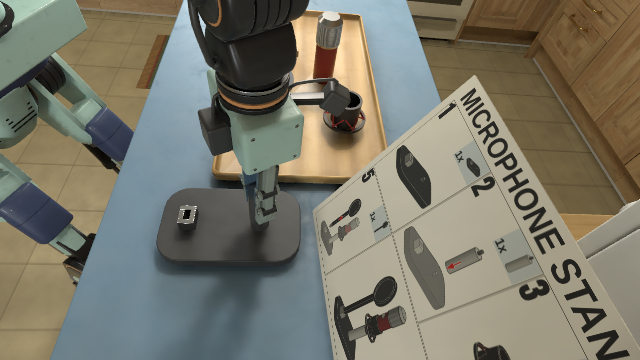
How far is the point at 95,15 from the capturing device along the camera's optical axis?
225.0 centimetres

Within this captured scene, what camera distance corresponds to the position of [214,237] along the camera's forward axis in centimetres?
50.6

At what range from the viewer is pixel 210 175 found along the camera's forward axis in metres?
0.589

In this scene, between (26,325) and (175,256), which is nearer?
(175,256)

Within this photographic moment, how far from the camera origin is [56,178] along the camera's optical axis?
5.031ft

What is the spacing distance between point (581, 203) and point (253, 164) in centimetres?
198.4

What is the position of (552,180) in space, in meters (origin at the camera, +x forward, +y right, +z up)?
(1.846, 1.196, -0.003)

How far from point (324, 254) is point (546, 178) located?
69.92 inches

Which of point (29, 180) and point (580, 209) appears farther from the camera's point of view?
point (580, 209)

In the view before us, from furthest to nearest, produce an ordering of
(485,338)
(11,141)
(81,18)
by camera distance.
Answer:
(11,141)
(81,18)
(485,338)

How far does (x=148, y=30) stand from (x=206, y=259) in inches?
87.08

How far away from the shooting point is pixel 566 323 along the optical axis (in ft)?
0.853

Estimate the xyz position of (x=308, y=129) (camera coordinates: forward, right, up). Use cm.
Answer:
(66.7, -2.1, 9.4)

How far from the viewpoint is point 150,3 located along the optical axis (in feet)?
7.413

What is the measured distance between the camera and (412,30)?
3.037ft

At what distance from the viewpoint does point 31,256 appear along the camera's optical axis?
1.328m

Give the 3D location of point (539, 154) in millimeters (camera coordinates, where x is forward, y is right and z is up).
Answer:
(1950, 1192, 139)

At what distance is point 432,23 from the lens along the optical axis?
7.714ft

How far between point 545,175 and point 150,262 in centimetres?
196.4

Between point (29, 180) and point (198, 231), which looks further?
point (29, 180)

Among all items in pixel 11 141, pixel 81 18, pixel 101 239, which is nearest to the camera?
pixel 101 239

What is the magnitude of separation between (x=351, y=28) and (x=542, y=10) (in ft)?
6.887

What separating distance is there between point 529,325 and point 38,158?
1927 millimetres
